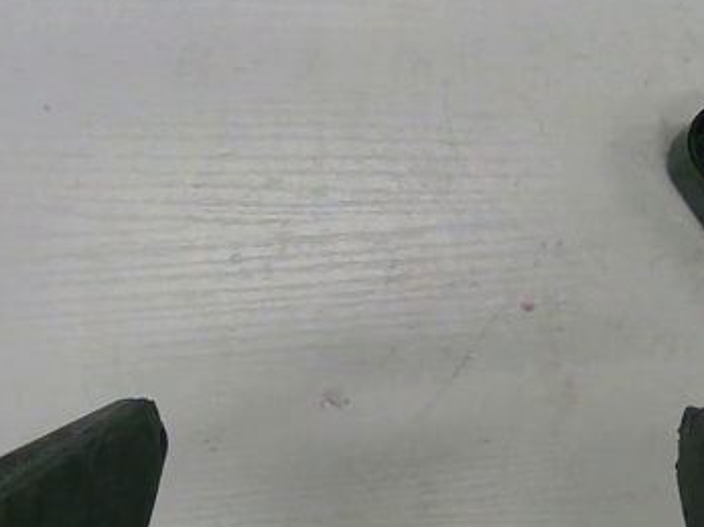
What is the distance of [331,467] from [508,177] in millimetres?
113

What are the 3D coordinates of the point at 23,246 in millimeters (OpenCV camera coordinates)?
(-102, -5, 290)

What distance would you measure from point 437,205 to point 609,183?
0.197ft

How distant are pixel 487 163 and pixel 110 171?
12.2 centimetres

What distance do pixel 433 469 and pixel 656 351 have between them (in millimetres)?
87

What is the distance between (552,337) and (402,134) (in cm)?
8.5

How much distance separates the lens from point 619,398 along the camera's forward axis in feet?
0.955

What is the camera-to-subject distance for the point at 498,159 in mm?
295

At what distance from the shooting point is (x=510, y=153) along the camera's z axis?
11.62 inches

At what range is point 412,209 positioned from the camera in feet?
0.963

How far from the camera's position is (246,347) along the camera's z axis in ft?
0.950

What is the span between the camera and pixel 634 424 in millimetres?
290

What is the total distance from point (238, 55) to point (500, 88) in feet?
0.284

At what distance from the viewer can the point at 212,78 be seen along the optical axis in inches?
11.60

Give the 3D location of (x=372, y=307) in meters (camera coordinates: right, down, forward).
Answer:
(0.008, 0.015, 0.291)

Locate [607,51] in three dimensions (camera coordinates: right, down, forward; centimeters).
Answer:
(8.8, -7.2, 29.8)

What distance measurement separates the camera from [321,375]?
0.949 ft

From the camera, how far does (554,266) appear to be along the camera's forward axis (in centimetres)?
29.3
